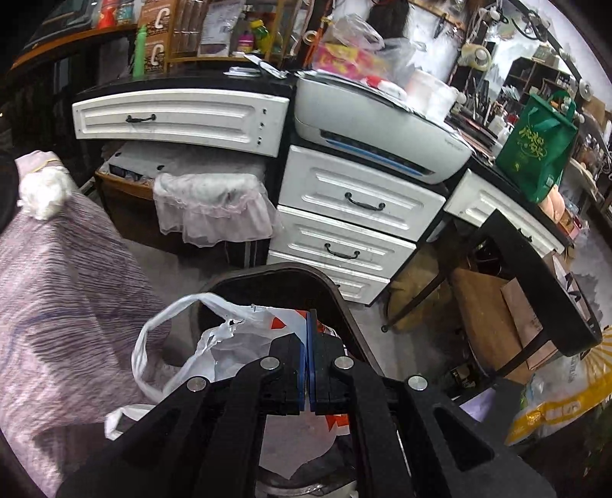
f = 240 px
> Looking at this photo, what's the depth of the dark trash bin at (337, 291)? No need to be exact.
34 centimeters
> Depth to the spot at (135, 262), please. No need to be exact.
25 centimeters
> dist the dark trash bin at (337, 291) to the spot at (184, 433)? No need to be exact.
31 centimeters
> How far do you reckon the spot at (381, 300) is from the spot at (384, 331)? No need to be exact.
15 centimeters
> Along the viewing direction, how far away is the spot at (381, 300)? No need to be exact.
103 centimeters
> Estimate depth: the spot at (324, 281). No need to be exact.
35 centimeters
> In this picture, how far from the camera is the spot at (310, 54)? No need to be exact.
55 centimeters
